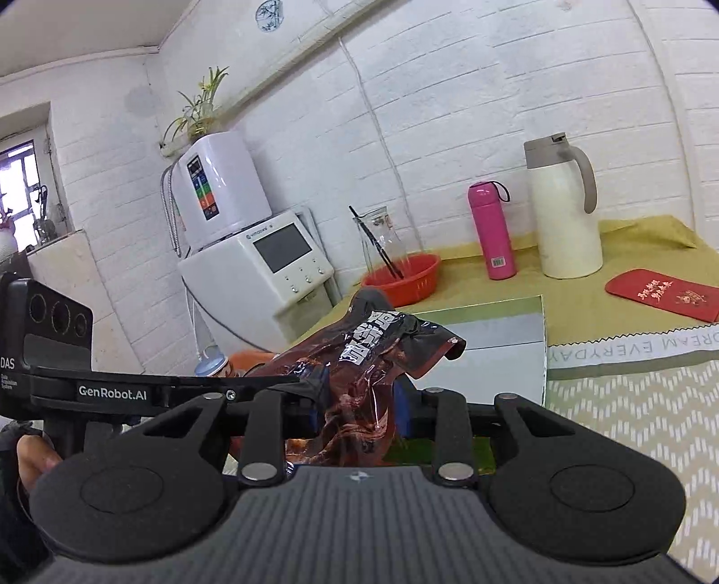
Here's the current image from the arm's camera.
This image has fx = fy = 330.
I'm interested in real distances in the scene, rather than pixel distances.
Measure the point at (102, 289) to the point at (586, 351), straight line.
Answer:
~122.2 cm
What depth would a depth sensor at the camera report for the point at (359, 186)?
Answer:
~82.9 cm
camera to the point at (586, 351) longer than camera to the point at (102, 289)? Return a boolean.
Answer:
false
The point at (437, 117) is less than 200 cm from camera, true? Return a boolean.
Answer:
true
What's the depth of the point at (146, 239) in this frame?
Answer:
~99.6 cm
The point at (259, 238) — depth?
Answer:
~82.3 cm
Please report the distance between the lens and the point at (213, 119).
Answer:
~82.1 cm
